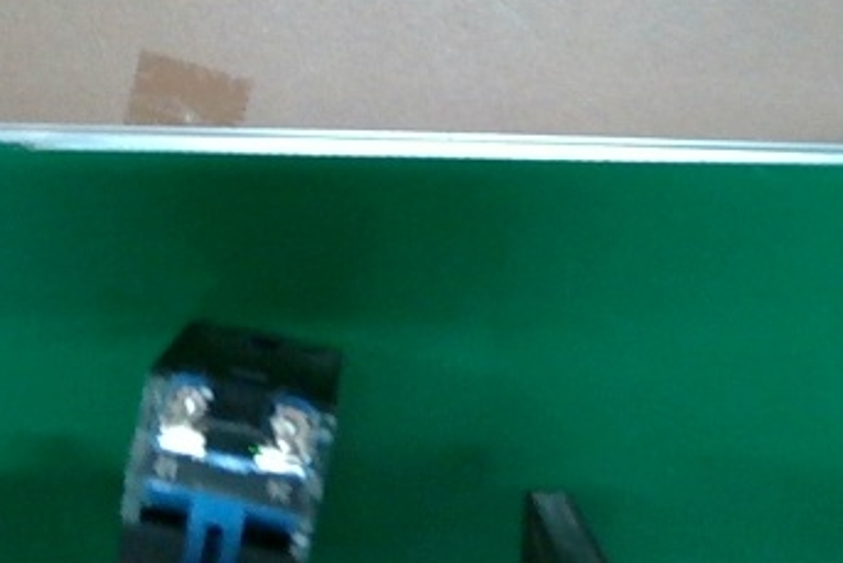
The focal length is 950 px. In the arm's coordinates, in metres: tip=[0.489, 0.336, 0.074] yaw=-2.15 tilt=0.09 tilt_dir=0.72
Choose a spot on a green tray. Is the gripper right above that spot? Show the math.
Green tray: at (807, 372)
Where the gripper would land: (263, 520)
Offset right in the picture ≈ 0.095 m
Offset up in the picture ≈ 0.024 m
Picture right, in the arm's axes = (cos(yaw), sin(yaw)) = (cos(-2.15), sin(-2.15)) = (-0.547, -0.837)
Picture up, in the arm's axes = (-sin(yaw), cos(yaw)) = (0.837, -0.547)
Move = offset right × picture right + offset up × picture up = 0.095 × (-0.547, -0.837) + 0.024 × (0.837, -0.547) = (-0.032, -0.093) m
Target = tip + move = (0.489, 0.336) + (-0.032, -0.093) = (0.457, 0.243) m
Distance to move = √((-0.032)² + (-0.093)²) = 0.098 m
Lined up (within 0.02 m)? 0.098 ≥ 0.02, so no
